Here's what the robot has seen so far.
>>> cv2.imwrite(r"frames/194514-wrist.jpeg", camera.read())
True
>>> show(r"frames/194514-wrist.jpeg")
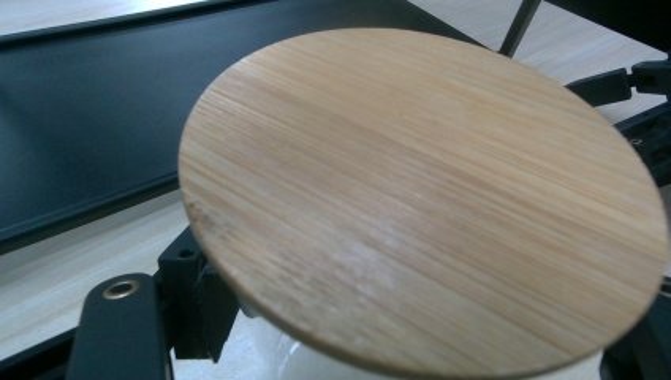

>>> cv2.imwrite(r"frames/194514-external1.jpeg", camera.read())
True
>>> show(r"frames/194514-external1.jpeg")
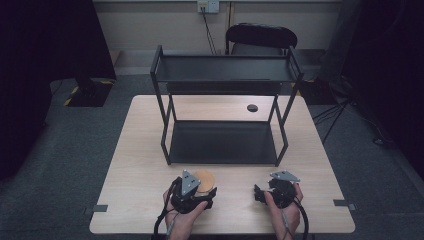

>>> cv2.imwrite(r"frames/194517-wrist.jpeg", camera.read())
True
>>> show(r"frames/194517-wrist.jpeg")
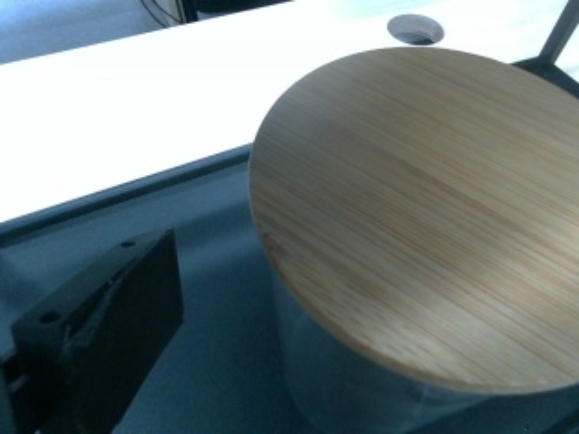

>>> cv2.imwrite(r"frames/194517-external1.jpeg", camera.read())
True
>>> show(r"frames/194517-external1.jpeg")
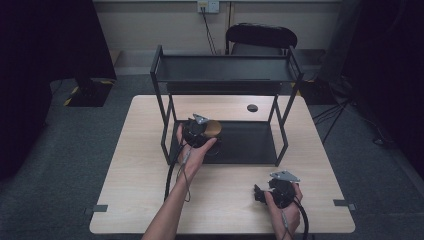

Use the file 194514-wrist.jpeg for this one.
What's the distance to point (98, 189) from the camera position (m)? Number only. 0.188
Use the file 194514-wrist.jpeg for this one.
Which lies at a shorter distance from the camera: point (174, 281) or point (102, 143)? point (174, 281)
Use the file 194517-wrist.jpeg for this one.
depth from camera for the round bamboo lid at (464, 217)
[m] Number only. 0.057
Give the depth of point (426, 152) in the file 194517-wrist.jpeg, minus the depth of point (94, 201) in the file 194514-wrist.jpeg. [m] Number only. -0.111
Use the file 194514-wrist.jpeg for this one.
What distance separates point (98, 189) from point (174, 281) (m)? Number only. 0.150
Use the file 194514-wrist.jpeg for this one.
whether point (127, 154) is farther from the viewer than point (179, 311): yep
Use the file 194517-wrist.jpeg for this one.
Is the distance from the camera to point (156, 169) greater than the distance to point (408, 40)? nope
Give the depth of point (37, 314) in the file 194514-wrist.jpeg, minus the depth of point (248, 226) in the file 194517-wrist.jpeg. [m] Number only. -0.058
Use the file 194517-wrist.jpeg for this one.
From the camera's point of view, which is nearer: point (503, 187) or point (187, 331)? point (503, 187)
